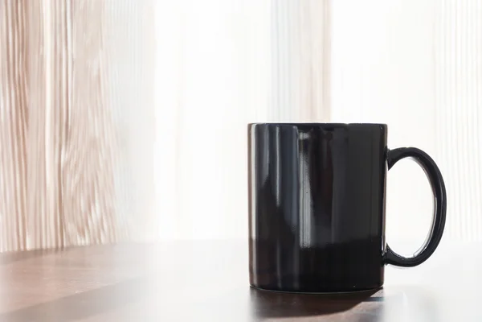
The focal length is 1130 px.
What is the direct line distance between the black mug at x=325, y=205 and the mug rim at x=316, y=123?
About 1.9 in.
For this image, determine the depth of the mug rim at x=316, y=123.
About 25.9 in.
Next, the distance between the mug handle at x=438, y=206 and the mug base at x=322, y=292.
About 3.6 in.
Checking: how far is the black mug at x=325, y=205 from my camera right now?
About 26.0 in.
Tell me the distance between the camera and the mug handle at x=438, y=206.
About 27.3 in.
